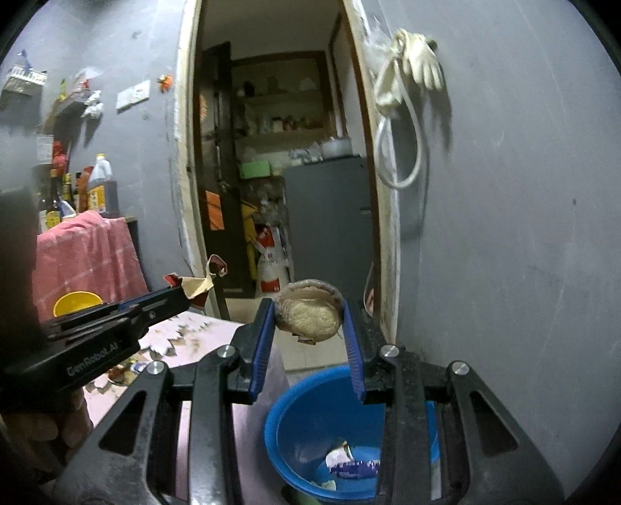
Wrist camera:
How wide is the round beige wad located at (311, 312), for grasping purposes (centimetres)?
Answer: The width across the round beige wad located at (311, 312) works out to 3.3 cm.
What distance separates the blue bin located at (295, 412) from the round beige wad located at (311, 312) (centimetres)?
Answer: Measured in 3D, the distance from the blue bin located at (295, 412) to the round beige wad located at (311, 312) is 33.7 cm.
